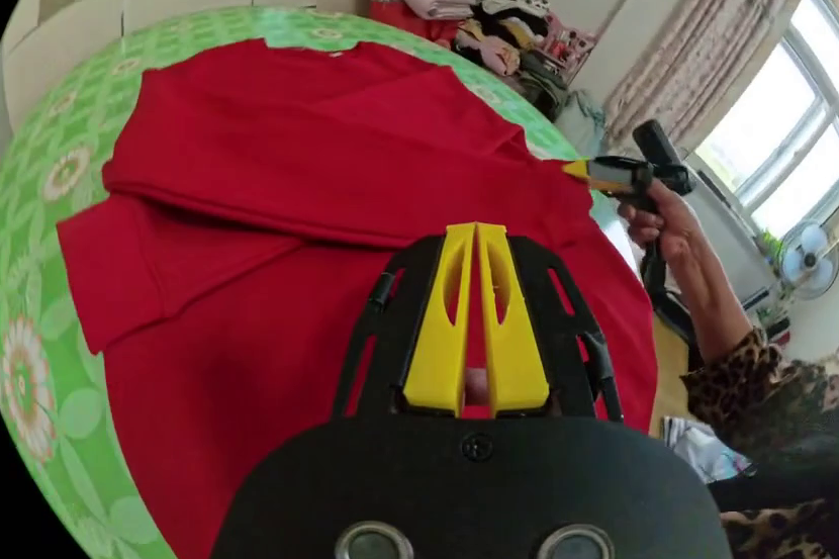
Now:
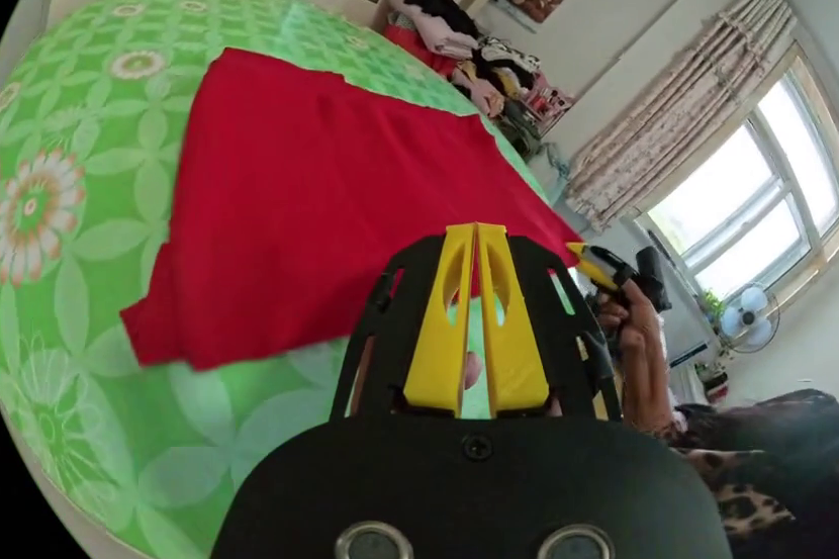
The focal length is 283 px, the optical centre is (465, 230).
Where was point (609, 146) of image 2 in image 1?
[644, 83]
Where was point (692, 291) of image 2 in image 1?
[750, 232]
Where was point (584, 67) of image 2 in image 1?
[599, 1]
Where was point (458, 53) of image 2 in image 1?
[456, 13]
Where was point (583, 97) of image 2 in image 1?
[605, 33]
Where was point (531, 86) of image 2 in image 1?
[545, 32]
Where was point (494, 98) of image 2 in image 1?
[508, 53]
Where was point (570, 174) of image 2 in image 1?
[607, 121]
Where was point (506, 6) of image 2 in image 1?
out of view
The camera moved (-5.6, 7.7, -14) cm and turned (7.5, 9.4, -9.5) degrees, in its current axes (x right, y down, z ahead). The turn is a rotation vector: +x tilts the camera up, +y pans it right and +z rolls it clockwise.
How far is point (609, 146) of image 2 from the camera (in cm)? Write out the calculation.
In image 1: (644, 83)
Lens distortion: too large to triangulate
Depth: about 218.4 cm
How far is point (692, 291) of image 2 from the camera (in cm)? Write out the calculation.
In image 1: (750, 232)
Lens distortion: too large to triangulate
Depth: about 257.2 cm
